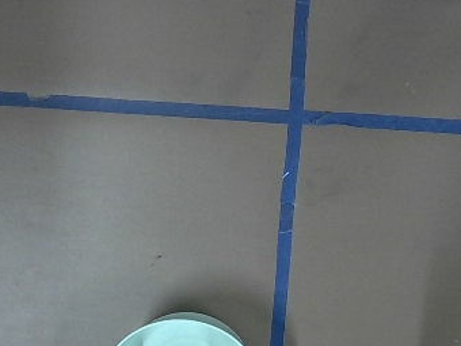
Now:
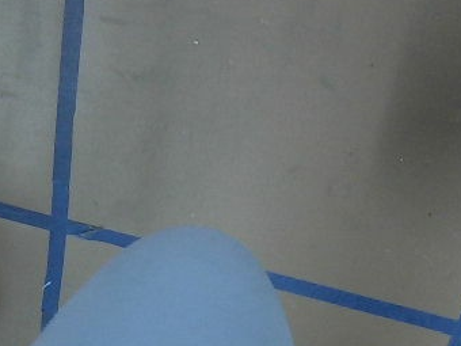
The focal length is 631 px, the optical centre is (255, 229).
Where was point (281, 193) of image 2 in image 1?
out of view
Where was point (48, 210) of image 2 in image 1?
[286, 105]
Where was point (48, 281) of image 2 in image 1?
[286, 172]
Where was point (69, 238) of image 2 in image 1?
[305, 127]
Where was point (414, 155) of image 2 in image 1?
out of view
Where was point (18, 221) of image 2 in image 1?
[260, 122]
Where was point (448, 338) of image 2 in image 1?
out of view
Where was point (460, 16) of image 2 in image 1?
out of view
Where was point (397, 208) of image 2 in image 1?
out of view
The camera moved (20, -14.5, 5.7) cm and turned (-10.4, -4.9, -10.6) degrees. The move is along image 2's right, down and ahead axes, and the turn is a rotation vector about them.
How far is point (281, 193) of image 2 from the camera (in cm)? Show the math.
Match in image 1: out of view, so can't triangulate
Estimated depth ≈ 33.5 cm
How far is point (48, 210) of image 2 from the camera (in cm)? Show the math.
Match in image 1: (286, 105)
Lens distortion: small
Without the rotation = (286, 105) rotated by (10.4, 4.9, 10.6) degrees = (378, -7)
Shift in x = 378 - 48 = 330 px
Pixels from centre = 378 - 255 = 123 px
Depth = (focal length × move right - pixels from centre × move ahead) / shift = (631 × 20 - 123 × 5.7) / 330 = (12620 - 701.1) / 330 = 11918.9 / 330 = 36.1 cm
